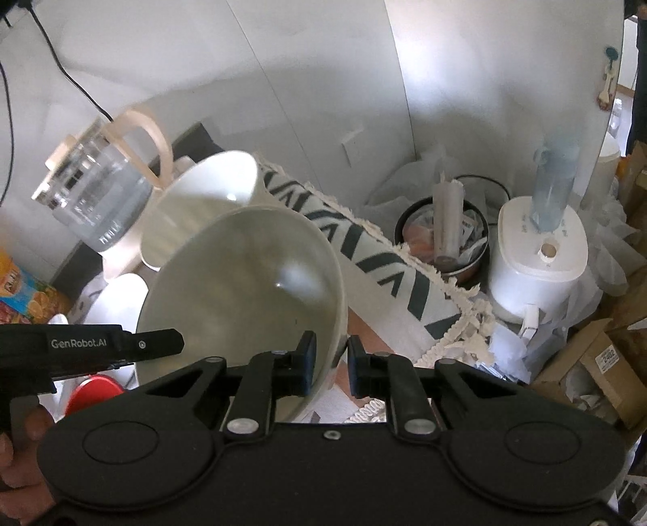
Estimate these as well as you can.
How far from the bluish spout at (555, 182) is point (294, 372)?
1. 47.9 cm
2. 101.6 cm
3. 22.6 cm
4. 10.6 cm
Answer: 1. 47.9 cm
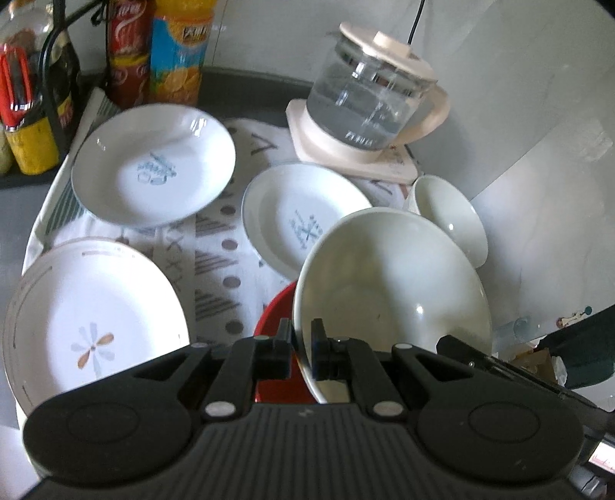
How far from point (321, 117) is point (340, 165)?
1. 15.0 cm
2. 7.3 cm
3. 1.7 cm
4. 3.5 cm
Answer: 2. 7.3 cm
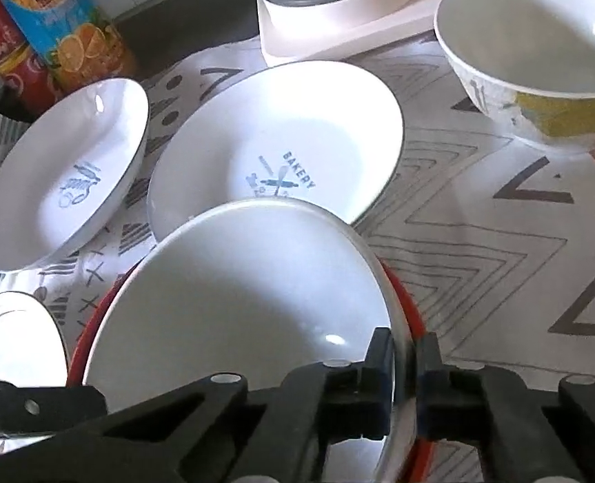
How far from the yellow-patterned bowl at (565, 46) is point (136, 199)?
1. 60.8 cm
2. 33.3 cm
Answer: 2. 33.3 cm
